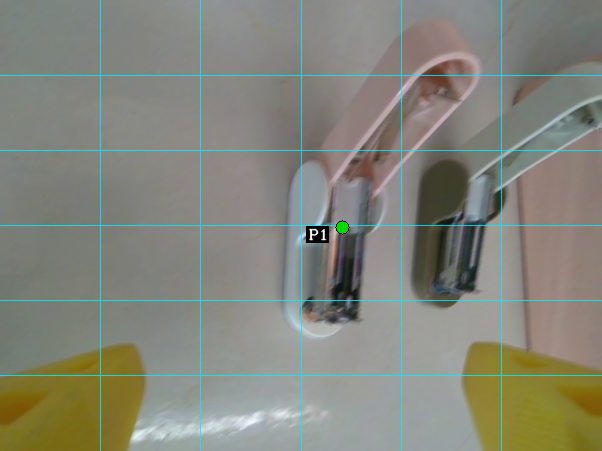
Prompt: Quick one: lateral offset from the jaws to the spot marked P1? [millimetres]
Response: right by 14mm

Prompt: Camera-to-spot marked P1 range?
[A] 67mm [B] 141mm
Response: B

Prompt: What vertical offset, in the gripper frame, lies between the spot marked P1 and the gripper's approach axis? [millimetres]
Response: up by 7mm

